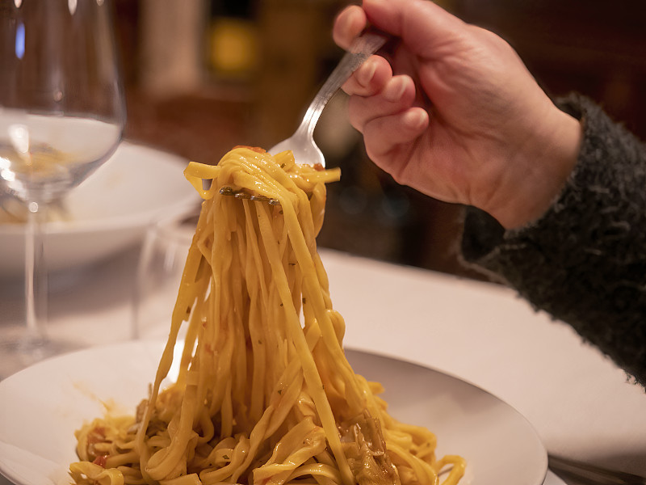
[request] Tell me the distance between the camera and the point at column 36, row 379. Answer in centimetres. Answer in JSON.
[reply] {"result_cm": 61.6}
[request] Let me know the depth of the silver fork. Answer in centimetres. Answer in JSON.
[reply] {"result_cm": 64.7}
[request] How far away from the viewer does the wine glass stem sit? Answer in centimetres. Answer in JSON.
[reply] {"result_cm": 71.9}
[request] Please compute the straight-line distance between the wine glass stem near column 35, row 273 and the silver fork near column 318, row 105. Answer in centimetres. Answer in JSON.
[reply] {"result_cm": 21.8}
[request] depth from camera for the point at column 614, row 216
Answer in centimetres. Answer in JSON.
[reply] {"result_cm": 66.6}
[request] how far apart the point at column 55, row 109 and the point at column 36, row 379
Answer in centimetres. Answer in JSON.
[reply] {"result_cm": 17.0}
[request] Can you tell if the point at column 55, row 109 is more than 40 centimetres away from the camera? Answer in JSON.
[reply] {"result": true}
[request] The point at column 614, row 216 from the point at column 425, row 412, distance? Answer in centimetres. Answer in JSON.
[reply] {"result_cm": 16.1}
